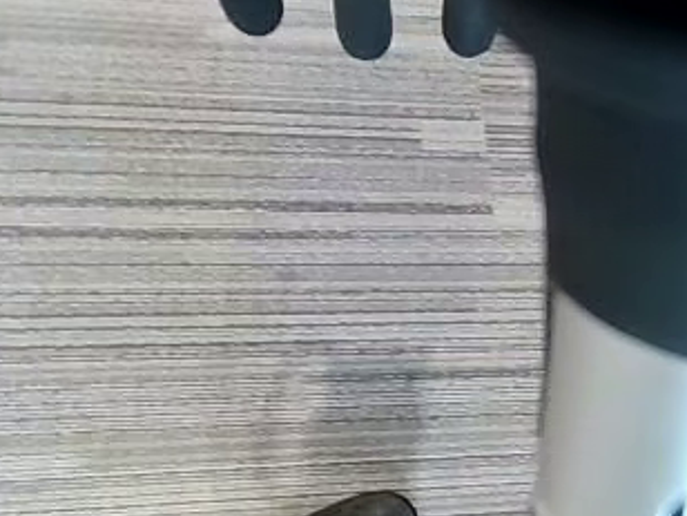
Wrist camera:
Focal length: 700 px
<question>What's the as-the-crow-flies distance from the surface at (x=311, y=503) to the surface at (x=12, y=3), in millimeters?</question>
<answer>563mm</answer>
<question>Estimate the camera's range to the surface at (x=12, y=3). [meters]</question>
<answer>0.736m</answer>
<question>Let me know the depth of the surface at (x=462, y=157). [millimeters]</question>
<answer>712mm</answer>
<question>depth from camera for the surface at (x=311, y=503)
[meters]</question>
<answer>0.589m</answer>
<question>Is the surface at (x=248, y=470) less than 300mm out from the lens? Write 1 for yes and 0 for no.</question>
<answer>0</answer>
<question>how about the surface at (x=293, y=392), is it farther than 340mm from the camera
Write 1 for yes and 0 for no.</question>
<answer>1</answer>
